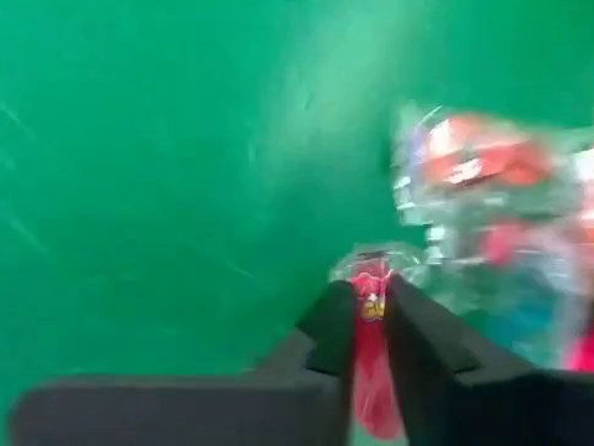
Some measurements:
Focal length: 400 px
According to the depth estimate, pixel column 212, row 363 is 123 millimeters from the camera.
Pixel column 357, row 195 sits 130 millimeters from the camera.
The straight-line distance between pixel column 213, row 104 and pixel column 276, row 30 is 30 millimeters.
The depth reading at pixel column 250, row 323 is 125 millimeters.
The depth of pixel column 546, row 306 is 123 millimeters.
